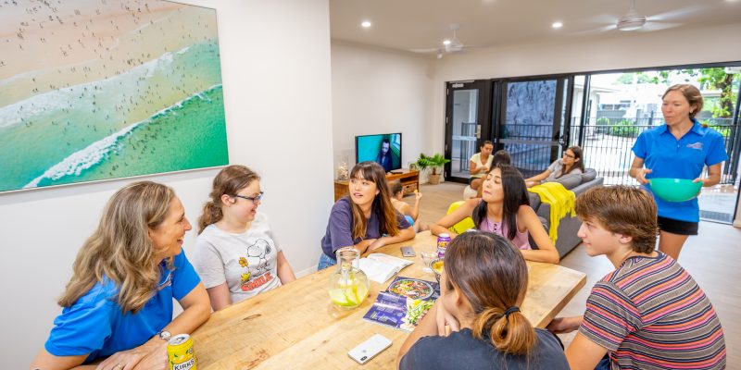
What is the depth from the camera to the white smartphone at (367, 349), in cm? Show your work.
Edges: (352, 360), (386, 337)
Real size parallel to the image plane ≈ 12.0 cm
Size in pixels = sqrt((386 - 352)^2 + (360 - 337)^2) = 41 px
Focal length ≈ 370 px
Distance from the camera = focal length * real size / size in pixels = 370 * 12.0 / 41 = 108.3 cm
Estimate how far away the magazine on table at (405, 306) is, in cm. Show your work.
Edges: (363, 318), (438, 283)
Real size parallel to the image plane ≈ 29.9 cm
Size in pixels = sqrt((438 - 363)^2 + (318 - 283)^2) = 83 px
Distance from the camera = focal length * real size / size in pixels = 370 * 29.9 / 83 = 133.3 cm
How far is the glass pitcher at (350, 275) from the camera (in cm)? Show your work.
Edges: (357, 249), (344, 309)
Real size parallel to the image plane ≈ 22.0 cm
Size in pixels = sqrt((357 - 344)^2 + (309 - 249)^2) = 61 px
Distance from the camera = focal length * real size / size in pixels = 370 * 22.0 / 61 = 133.4 cm
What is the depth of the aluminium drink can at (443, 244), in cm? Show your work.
Edges: (448, 234), (438, 257)
Real size parallel to the image plane ≈ 11.9 cm
Size in pixels = sqrt((448 - 438)^2 + (257 - 234)^2) = 25 px
Distance from the camera = focal length * real size / size in pixels = 370 * 11.9 / 25 = 176.1 cm
